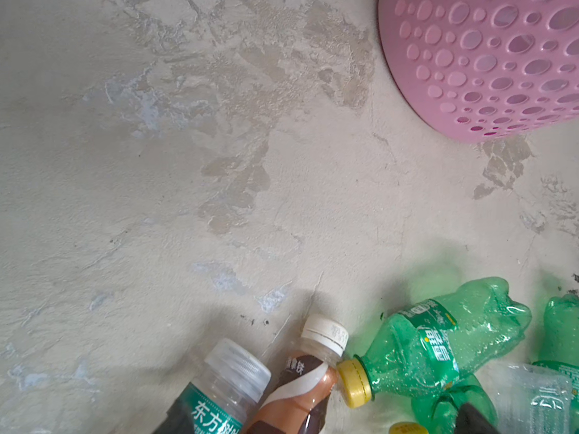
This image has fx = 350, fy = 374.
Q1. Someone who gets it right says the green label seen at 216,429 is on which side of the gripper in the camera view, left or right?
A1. Left

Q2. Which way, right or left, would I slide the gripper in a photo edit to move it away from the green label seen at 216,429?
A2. Right

